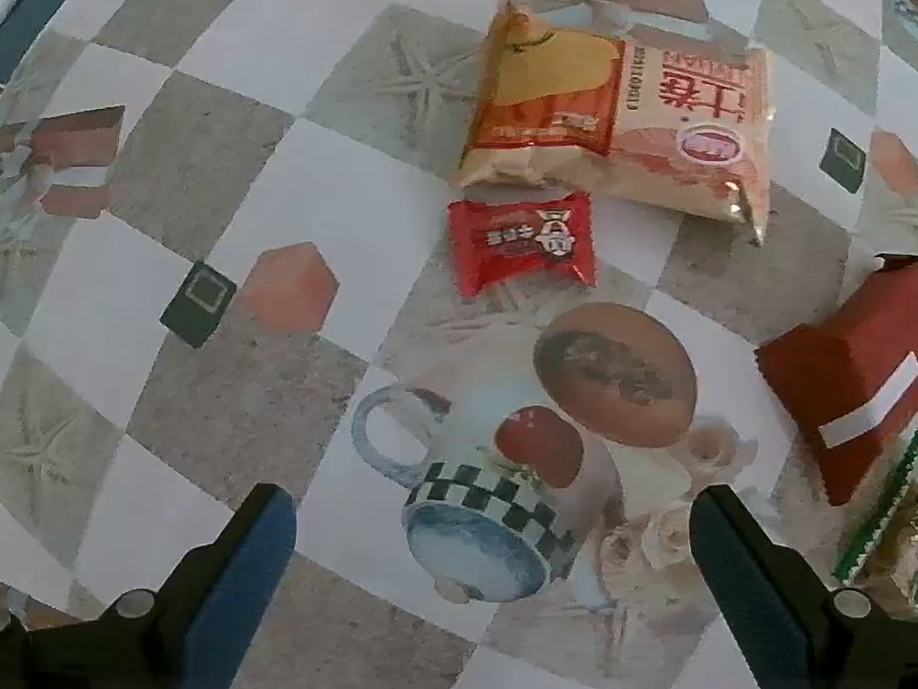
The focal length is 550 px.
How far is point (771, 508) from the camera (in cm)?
15.8
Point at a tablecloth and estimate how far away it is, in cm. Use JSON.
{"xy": [278, 157], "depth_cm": 17.0}
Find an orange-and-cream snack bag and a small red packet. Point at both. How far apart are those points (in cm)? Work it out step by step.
Orange-and-cream snack bag: at (616, 121), depth ~ 13.9 cm
Small red packet: at (522, 247), depth ~ 15.4 cm
Offset in the image plane ~ 4.2 cm
Depth offset = 15.4 - 13.9 = 1.5 cm
Distance = sqrt(offset in the image plane**2 + depth offset**2) = sqrt(4.2**2 + 1.5**2) = 4.5 cm
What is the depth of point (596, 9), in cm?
18.5
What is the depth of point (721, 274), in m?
0.169
